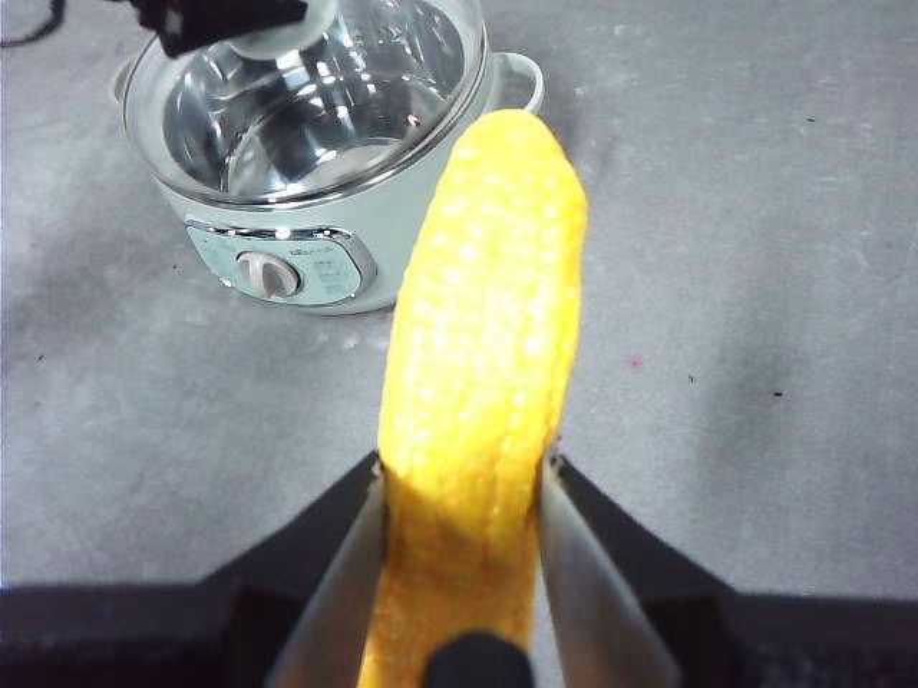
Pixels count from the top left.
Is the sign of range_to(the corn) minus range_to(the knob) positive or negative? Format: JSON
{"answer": "negative"}
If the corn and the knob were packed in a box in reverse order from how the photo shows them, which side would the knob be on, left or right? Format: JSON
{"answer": "right"}
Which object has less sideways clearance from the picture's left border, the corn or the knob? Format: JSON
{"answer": "the knob"}
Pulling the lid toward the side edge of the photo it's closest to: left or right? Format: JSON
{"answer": "left"}
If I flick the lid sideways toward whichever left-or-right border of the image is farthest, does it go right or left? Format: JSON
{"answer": "right"}
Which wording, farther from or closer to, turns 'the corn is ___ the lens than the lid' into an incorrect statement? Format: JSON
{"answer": "farther from"}
